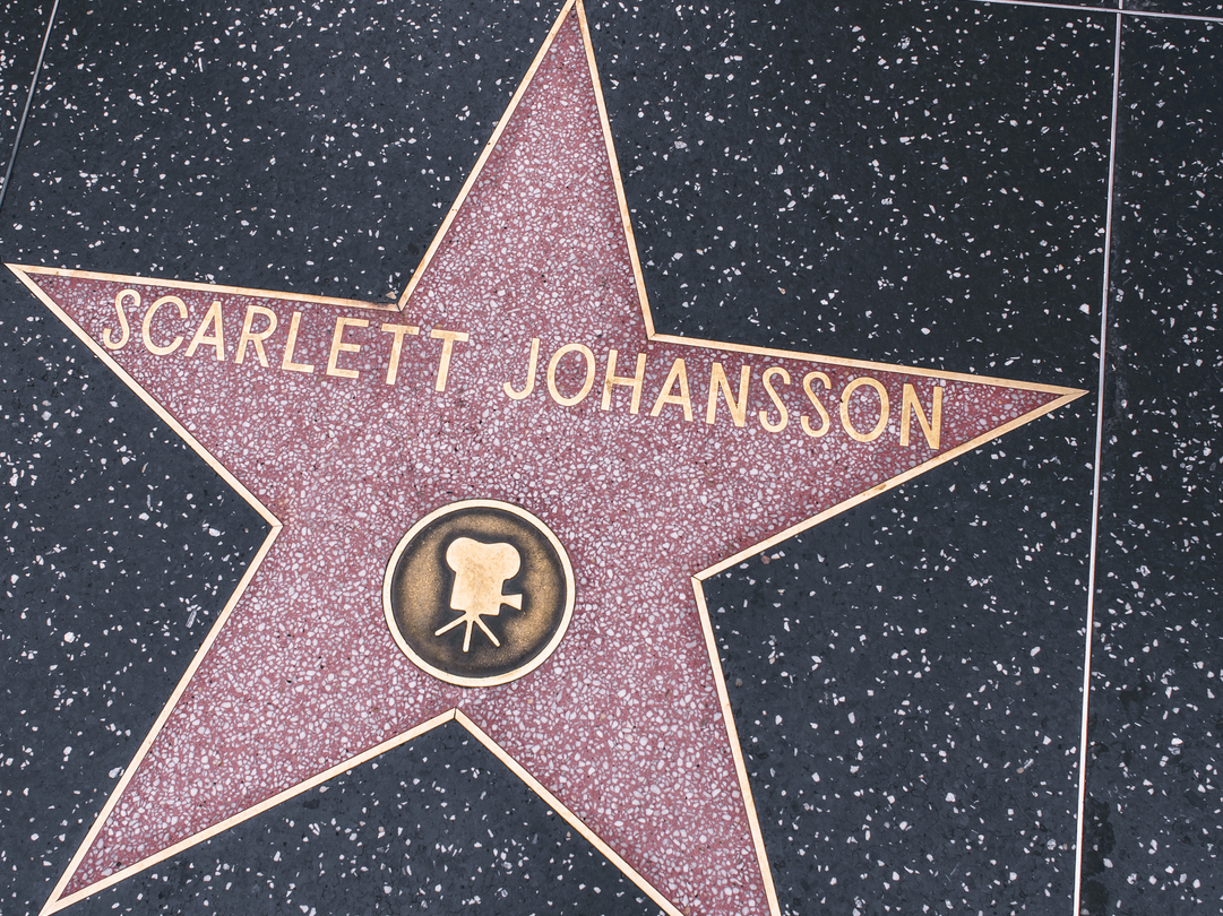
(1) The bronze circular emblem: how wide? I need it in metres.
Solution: 0.147 metres
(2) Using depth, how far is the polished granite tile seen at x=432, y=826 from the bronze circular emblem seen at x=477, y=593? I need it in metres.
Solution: 0.174 metres
